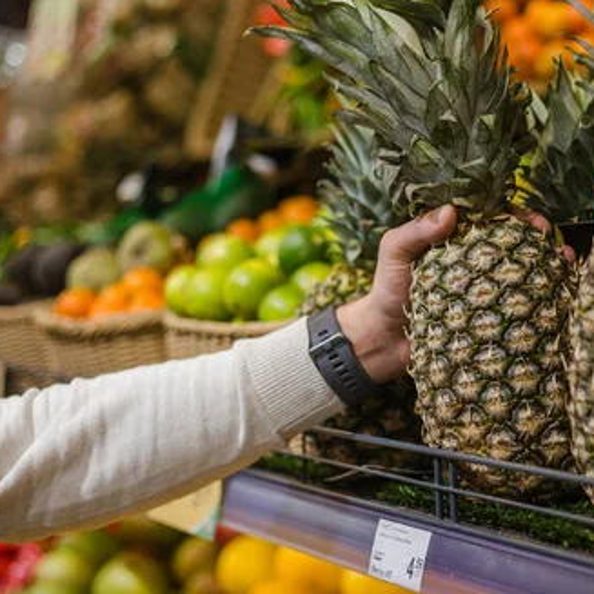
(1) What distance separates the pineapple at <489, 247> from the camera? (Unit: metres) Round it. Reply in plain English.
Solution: The pineapple at <489, 247> has a depth from the camera of 0.85 m.
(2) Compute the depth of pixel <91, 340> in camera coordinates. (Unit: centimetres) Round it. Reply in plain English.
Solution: Relative to the camera, pixel <91, 340> sits at a depth of 123 cm.
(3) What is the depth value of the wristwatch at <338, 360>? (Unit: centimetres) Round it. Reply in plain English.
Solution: The wristwatch at <338, 360> has a depth from the camera of 91 cm.
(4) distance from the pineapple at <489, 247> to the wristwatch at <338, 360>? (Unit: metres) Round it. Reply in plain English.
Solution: The pineapple at <489, 247> and the wristwatch at <338, 360> are 0.14 m apart.
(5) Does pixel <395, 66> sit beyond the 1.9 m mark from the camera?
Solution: No.
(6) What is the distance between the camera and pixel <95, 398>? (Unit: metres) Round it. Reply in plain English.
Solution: The distance between the lens and pixel <95, 398> is 0.92 m.
